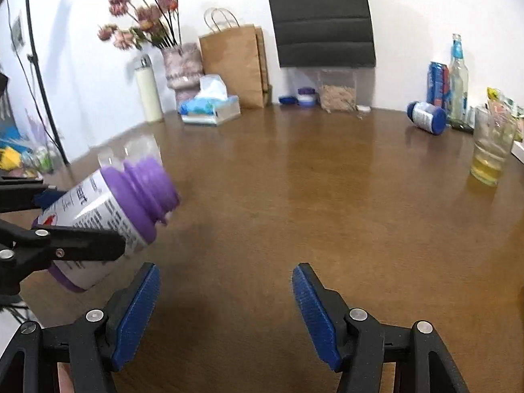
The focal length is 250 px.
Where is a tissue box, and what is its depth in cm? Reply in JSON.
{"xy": [227, 110], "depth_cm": 59.8}
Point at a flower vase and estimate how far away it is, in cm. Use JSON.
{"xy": [184, 68], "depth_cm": 69.4}
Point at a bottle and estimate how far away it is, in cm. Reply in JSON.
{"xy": [426, 115], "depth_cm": 37.6}
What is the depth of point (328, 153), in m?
0.364
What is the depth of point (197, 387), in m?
0.120
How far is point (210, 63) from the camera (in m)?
0.710
